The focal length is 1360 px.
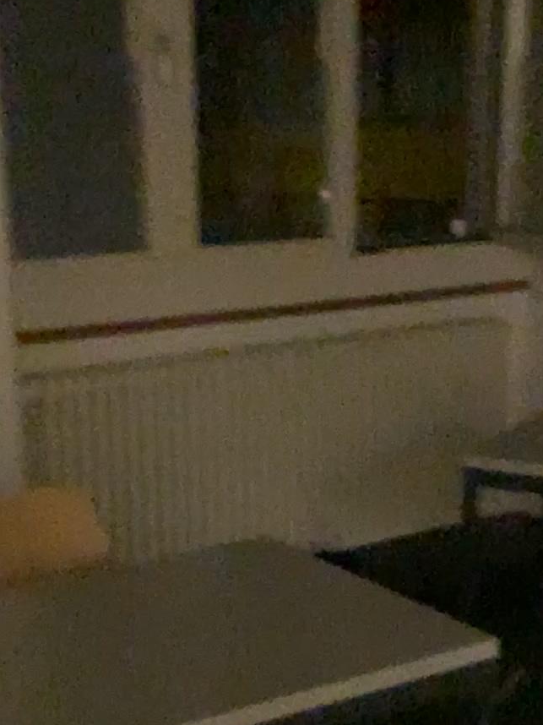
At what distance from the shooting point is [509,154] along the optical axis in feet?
14.5

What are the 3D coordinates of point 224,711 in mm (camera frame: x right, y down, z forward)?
(-58, 432, 1656)

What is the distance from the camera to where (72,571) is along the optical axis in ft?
7.46

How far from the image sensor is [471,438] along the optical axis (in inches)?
166

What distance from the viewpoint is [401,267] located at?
4196 mm

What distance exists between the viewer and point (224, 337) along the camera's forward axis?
3.74 m

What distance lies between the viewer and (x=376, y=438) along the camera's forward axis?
4043mm

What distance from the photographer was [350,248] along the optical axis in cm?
413

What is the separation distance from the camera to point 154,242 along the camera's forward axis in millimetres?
3726

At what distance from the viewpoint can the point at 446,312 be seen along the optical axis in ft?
14.0
